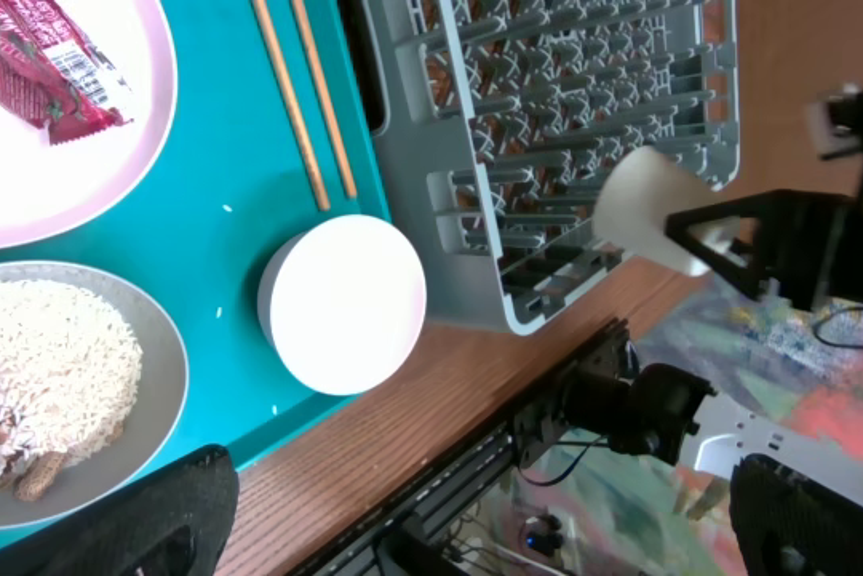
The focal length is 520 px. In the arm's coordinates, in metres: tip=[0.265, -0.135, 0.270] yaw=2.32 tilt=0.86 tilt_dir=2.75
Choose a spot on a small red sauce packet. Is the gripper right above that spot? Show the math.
Small red sauce packet: at (59, 87)
Going straight down, the gripper lands at: (135, 306)
Gap right in the image ≈ -0.021 m
Gap up in the image ≈ 0.105 m
Image right, in the arm's axes = (cos(yaw), sin(yaw)) = (cos(2.32), sin(2.32)) = (-0.681, 0.732)
Image up, in the arm's axes = (-sin(yaw), cos(yaw)) = (-0.732, -0.681)
Move = gap right × image right + gap up × image up = -0.021 × (-0.681, 0.732) + 0.105 × (-0.732, -0.681) = (-0.063, -0.087) m
Goal = tip + move = (0.265, -0.135) + (-0.063, -0.087) = (0.202, -0.222) m
Length of the move = √((-0.063)² + (-0.087)²) = 0.107 m
Lined up (within 0.02 m)? 0.107 ≥ 0.02, so no
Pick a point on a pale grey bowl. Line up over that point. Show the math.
Pale grey bowl: at (103, 472)
Going straight down, the gripper lands at: (135, 306)
Gap right in the image ≈ -0.019 m
Gap up in the image ≈ -0.086 m
Image right, in the arm's axes = (cos(yaw), sin(yaw)) = (cos(2.32), sin(2.32)) = (-0.681, 0.732)
Image up, in the arm's axes = (-sin(yaw), cos(yaw)) = (-0.732, -0.681)
Move = gap right × image right + gap up × image up = -0.019 × (-0.681, 0.732) + (-0.086) × (-0.732, -0.681) = (0.076, 0.045) m
Goal = tip + move = (0.265, -0.135) + (0.076, 0.045) = (0.341, -0.090) m
Length of the move = √(0.076² + 0.045²) = 0.088 m
Lined up before moving (within 0.02 m)? 0.088 ≥ 0.02, so no
